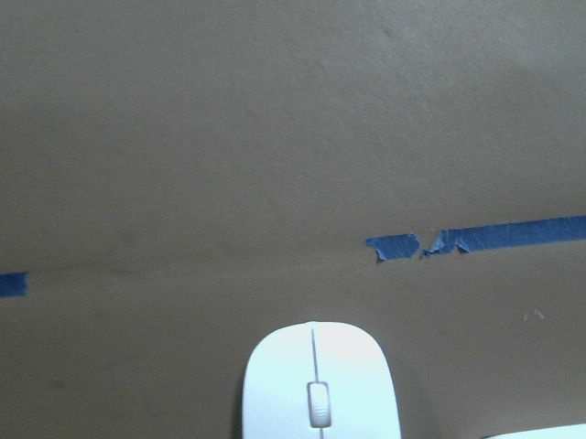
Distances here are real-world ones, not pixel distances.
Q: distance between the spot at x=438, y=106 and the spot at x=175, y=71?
11.3cm.

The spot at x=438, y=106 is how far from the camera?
18.0cm.

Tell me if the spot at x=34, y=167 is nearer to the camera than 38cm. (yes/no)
Yes.

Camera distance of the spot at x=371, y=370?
16.7cm.

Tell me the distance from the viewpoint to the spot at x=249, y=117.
18.1cm.

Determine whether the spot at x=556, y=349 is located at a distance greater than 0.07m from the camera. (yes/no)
Yes.

